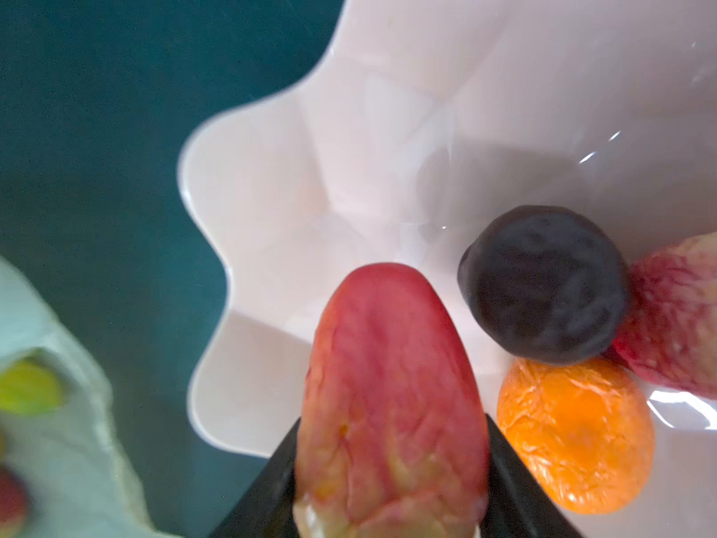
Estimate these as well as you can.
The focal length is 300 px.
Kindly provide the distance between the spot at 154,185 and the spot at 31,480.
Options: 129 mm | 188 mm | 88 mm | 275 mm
275 mm
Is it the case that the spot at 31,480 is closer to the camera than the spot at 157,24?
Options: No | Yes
No
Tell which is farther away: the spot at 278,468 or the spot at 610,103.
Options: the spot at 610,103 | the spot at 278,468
the spot at 610,103
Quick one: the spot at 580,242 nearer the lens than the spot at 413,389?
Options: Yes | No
No
